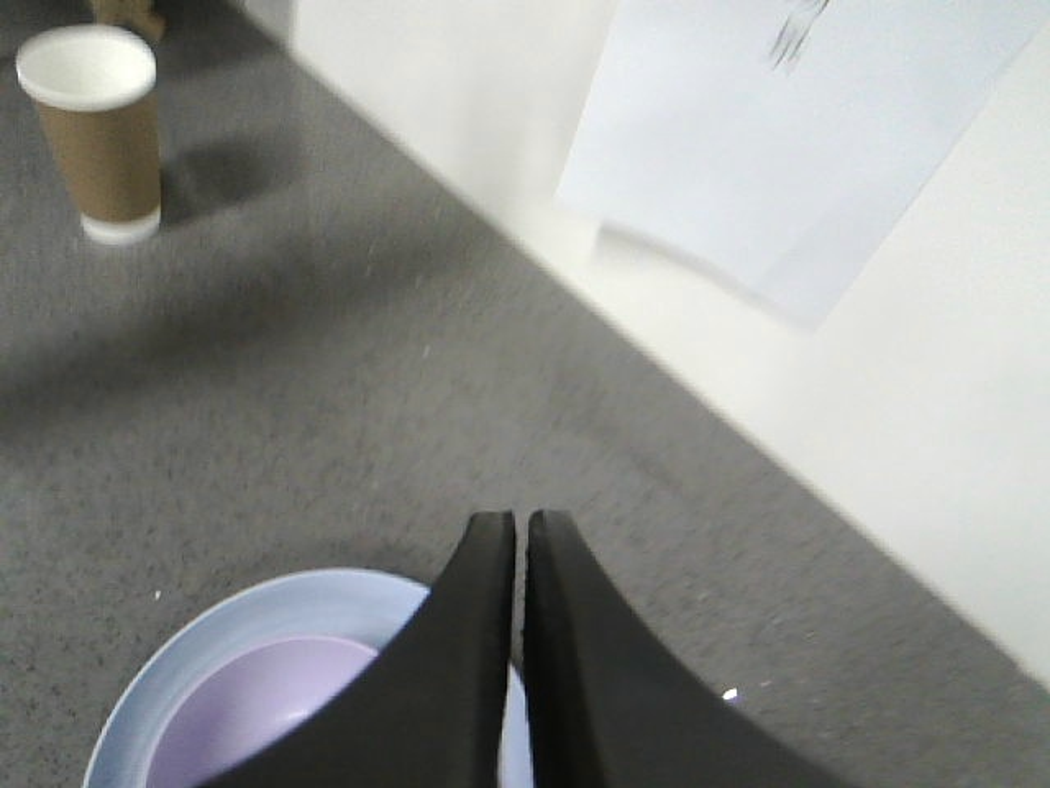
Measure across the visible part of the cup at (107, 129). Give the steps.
Physical span: about 7.9 cm
Edges: (52, 153), (155, 109)
Apparent span = sqrt((155 - 52)^2 + (153 - 109)^2) = 112 px
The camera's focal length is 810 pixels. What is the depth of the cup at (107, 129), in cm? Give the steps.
Depth = focal length * physical span / apparent span = 810 * 7.9 / 112 = 57.1 cm
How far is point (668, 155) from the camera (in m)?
0.520
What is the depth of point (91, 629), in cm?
44.7
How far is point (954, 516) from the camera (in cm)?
53.3
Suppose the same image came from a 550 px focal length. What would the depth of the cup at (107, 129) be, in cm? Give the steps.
Depth = focal length * physical span / apparent span = 550 * 7.9 / 112 = 38.8 cm
